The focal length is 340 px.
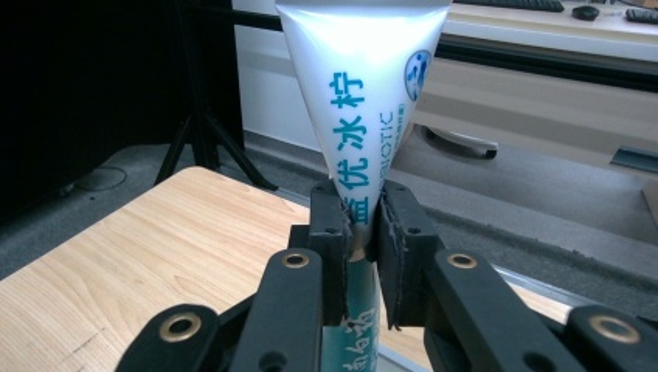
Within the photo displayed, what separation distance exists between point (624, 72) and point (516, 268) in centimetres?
68.7

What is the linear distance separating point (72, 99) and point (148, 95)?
0.272m

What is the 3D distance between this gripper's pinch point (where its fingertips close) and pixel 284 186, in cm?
139.2

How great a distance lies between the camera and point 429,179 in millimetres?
1560

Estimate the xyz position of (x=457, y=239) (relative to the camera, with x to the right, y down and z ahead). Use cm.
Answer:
(48.0, 20.1, 125.8)

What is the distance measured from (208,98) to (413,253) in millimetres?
1433

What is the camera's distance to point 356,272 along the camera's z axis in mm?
97

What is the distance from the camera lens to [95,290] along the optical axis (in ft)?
1.201

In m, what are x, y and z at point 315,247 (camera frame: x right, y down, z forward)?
(-0.003, 0.014, 0.077)

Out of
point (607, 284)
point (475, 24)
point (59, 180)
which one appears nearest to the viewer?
point (475, 24)

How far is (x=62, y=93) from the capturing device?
1.144 meters

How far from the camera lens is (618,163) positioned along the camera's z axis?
1.093 m

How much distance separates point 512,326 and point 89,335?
39.9 cm

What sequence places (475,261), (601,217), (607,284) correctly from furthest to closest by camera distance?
1. (601,217)
2. (607,284)
3. (475,261)

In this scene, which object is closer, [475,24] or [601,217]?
[475,24]

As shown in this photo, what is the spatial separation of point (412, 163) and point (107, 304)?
147.6 centimetres

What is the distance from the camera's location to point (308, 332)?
5.2cm

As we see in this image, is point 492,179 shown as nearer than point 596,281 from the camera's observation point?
No

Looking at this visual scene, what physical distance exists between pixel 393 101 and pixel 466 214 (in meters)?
1.410

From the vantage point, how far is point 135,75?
131.2 centimetres

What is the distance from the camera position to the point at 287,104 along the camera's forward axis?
1.497m

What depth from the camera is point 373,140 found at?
81 millimetres

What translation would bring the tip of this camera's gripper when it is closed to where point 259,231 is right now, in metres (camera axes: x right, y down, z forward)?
(-0.099, 0.054, 0.334)

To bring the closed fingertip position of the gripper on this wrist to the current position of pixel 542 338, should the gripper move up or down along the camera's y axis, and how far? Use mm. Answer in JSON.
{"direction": "down", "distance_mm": 16}

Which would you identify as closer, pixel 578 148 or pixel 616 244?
pixel 578 148

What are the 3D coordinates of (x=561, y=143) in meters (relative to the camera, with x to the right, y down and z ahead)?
(0.786, -0.143, 1.131)

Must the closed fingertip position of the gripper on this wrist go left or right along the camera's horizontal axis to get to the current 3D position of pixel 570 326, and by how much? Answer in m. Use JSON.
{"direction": "right", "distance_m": 0.032}
